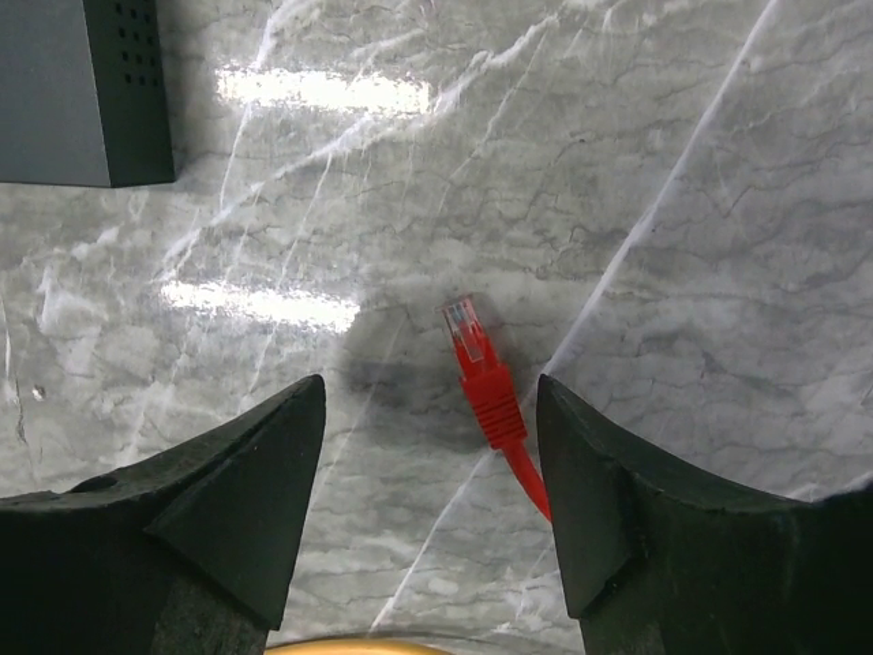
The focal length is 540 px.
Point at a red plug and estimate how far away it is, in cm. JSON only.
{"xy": [486, 381], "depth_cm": 14.8}
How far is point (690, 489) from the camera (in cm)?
7.4
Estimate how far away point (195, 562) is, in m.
0.077
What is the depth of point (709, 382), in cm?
14.8
